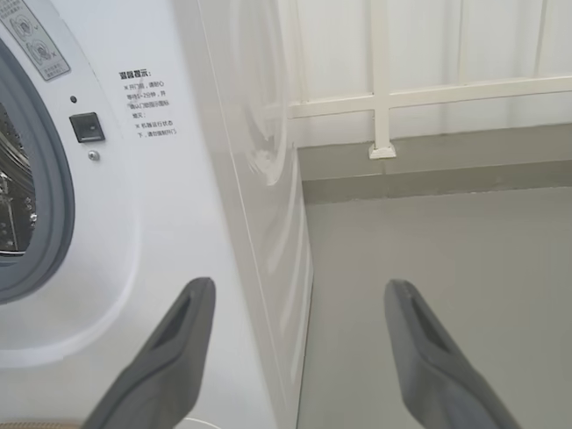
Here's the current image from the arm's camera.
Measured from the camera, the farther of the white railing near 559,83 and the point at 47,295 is the white railing near 559,83.
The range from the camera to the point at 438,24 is 113.2 centimeters.
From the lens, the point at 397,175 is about 114.1 centimeters away.
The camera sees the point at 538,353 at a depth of 63.6 centimeters.
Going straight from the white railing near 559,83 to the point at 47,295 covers 121.6 centimeters.
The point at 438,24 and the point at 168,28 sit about 103.0 centimeters from each other.
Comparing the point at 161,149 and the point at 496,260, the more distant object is the point at 496,260.
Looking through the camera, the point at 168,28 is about 28.4 centimeters away.
